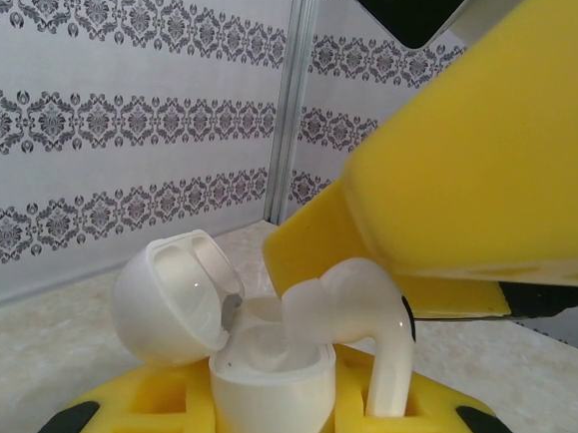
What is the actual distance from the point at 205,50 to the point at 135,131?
0.570 feet

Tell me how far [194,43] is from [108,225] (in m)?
0.302

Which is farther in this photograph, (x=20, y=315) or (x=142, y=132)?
(x=142, y=132)

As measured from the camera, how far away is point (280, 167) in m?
0.839

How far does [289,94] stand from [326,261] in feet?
2.459

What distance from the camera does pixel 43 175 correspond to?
0.467 metres

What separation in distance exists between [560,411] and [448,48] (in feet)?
1.689

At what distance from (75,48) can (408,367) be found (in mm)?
526

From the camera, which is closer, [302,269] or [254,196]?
[302,269]

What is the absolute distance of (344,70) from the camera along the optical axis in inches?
28.82

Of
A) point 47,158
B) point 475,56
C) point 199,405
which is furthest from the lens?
point 47,158

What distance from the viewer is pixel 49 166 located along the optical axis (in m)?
0.470

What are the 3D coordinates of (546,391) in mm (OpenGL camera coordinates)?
(292, -199, -450)

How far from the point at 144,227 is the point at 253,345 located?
0.594m

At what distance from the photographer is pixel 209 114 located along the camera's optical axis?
65.9 cm

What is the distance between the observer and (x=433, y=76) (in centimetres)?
64.7

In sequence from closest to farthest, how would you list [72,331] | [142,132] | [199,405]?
1. [199,405]
2. [72,331]
3. [142,132]

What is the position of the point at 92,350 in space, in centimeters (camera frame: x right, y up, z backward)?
(-20.4, -13.9, -39.5)

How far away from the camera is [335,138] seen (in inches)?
30.37

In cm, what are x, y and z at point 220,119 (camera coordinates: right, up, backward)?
(-12.0, 16.9, -68.2)

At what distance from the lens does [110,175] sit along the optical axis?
54.1 cm

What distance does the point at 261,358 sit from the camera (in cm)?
6.4

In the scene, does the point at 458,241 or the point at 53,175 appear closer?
the point at 458,241
